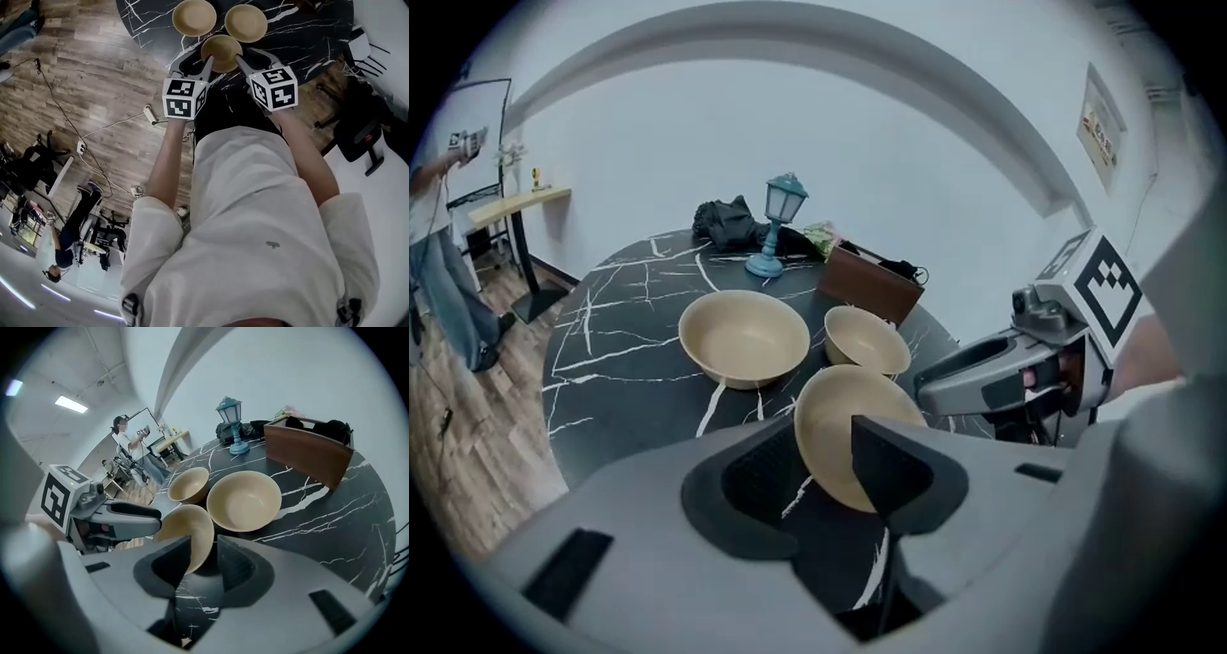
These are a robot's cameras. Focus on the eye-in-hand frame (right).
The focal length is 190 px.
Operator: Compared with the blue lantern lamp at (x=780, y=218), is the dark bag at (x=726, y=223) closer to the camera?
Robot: no
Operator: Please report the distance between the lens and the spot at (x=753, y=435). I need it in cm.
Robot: 8.1
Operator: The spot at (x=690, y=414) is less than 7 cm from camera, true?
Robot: no
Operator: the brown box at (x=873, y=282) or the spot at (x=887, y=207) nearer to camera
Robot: brown box at (x=873, y=282)
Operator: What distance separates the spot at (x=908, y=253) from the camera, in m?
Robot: 0.669
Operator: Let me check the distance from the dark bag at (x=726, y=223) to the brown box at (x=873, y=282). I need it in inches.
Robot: 13.0
